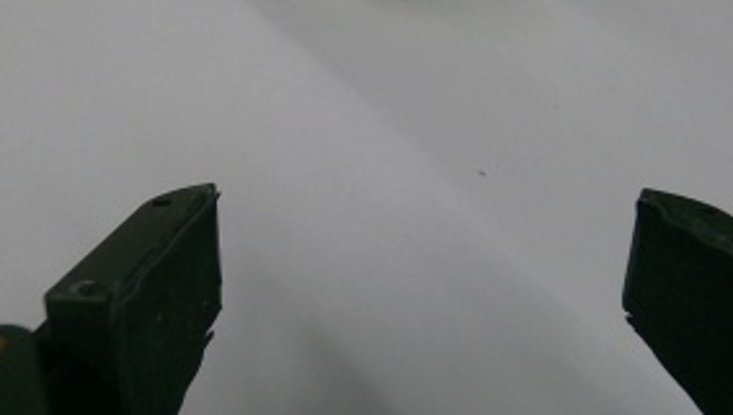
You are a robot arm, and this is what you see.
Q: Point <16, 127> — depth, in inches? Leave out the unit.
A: 6.4
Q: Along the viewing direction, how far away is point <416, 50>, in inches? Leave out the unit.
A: 8.9
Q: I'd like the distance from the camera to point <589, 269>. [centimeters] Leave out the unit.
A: 17.9
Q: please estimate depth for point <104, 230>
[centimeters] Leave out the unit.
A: 14.9
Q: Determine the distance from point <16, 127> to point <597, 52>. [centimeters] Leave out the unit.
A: 23.7
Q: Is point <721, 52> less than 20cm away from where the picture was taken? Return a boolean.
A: False
